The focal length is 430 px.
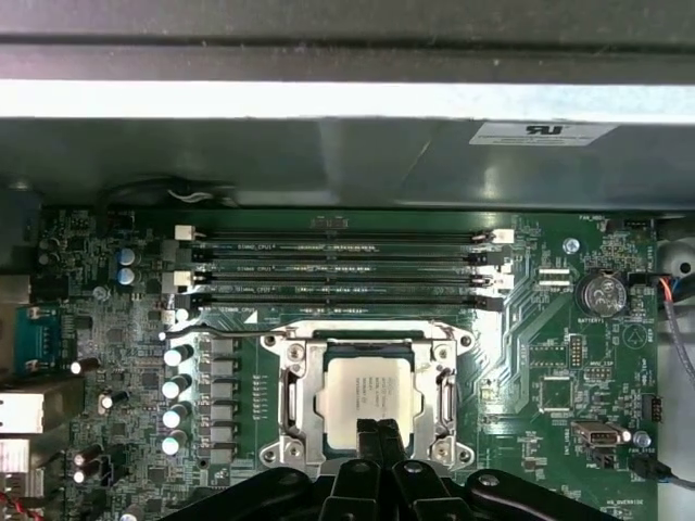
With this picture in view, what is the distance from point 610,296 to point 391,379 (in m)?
0.112

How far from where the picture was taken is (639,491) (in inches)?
8.21

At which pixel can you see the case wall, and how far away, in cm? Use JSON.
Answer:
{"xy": [325, 163], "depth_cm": 13.9}

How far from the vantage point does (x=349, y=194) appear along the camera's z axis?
18.3 centimetres

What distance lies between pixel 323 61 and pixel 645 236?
0.214 metres

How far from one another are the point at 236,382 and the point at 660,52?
0.638ft

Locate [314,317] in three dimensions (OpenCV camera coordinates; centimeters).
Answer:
(-1.5, 2.4, 20.6)

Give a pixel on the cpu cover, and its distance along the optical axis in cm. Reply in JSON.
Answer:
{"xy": [291, 395], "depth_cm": 20.1}

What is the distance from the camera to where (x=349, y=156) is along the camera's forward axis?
0.129m

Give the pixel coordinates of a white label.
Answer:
(542, 131)

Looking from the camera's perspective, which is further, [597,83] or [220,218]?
[220,218]

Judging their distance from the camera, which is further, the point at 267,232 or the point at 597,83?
the point at 267,232

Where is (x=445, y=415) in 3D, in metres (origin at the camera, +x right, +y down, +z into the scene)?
(0.047, 0.070, 0.201)

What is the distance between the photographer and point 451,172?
14.2 centimetres

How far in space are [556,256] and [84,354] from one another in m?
0.234

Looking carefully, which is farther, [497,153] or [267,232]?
[267,232]

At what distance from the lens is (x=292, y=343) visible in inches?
7.91

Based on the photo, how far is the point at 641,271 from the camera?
0.210 meters

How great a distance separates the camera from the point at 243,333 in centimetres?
20.5

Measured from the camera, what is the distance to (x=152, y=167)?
0.151 meters

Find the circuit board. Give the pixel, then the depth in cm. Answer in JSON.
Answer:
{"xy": [542, 327], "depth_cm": 20.9}
